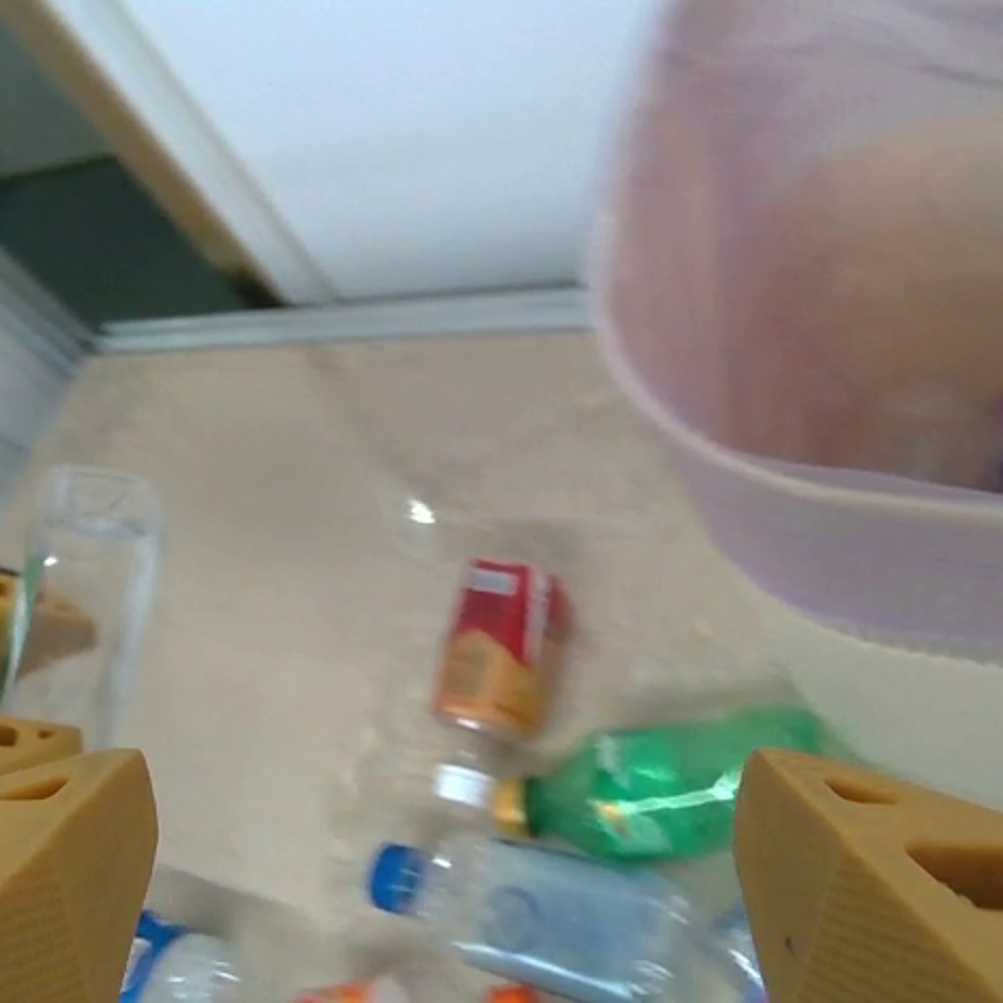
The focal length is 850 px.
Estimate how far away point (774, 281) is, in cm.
35.7
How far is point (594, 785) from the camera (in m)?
0.395
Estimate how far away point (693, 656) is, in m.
0.462
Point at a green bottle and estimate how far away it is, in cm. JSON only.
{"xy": [646, 794], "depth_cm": 38.2}
